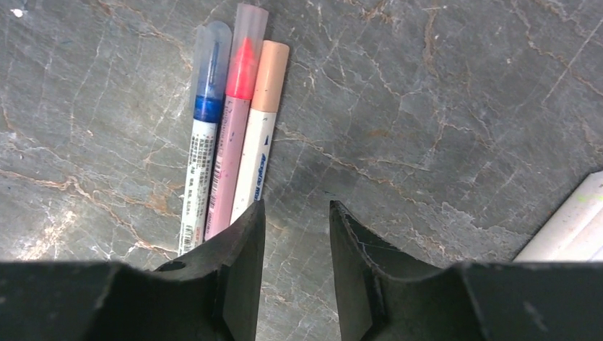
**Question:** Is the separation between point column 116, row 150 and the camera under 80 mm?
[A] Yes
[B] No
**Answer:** [B]

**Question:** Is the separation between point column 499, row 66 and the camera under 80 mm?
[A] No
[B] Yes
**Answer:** [A]

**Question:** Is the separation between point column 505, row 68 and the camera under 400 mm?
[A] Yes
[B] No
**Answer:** [A]

